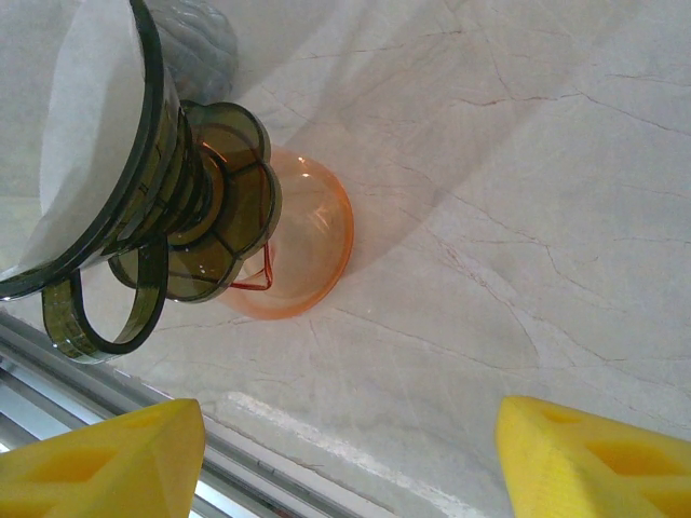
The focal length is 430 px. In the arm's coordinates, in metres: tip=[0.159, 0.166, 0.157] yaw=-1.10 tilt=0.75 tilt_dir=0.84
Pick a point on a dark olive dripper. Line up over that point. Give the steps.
Dark olive dripper: at (162, 205)
Spot straight below the gripper: (434, 383)
Gap right in the picture ~ -0.061 m
Gap up in the picture ~ 0.060 m
Picture right, in the arm's axes = (cos(yaw), sin(yaw)) = (cos(-1.10), sin(-1.10)) = (0.454, -0.891)
Picture up, in the arm's axes = (-sin(yaw), cos(yaw)) = (0.891, 0.454)
Move = gap right * picture right + gap up * picture up = -0.061 * (0.454, -0.891) + 0.060 * (0.891, 0.454) = (0.026, 0.082) m
Target = tip + move = (0.159, 0.166) + (0.026, 0.082) = (0.185, 0.248) m
Length of the move = sqrt(0.026**2 + 0.082**2) = 0.086 m
Lined up to begin with (within 0.02 m)? 0.086 >= 0.02, so no
